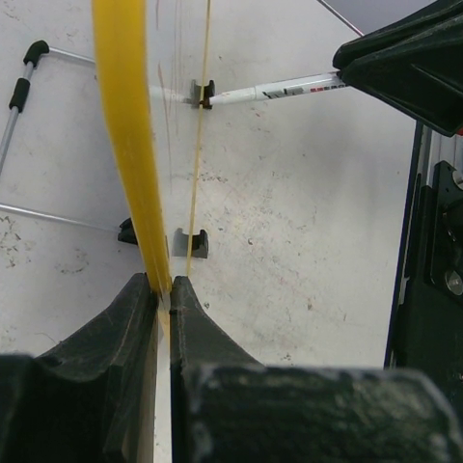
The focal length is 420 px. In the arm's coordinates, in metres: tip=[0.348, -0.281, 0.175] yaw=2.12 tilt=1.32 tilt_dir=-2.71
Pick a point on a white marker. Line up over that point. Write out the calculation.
White marker: pixel (311, 84)
Where the gripper would land: (70, 346)
Gap right in the image ≈ 0.100 m
Gap up in the image ≈ 0.146 m
Image right, in the arm's axes = (cos(yaw), sin(yaw)) = (cos(2.12), sin(2.12)) = (-0.522, 0.853)
Image up, in the arm's axes = (-sin(yaw), cos(yaw)) = (-0.853, -0.522)
Move = gap right · image right + gap up · image up = 0.100 · (-0.522, 0.853) + 0.146 · (-0.853, -0.522) = (-0.177, 0.009) m
Goal = tip + move = (0.348, -0.281) + (-0.177, 0.009) = (0.171, -0.272) m
Distance to move = √((-0.177)² + 0.009²) = 0.177 m
Lined up already (within 0.02 m)? 0.177 ≥ 0.02, so no
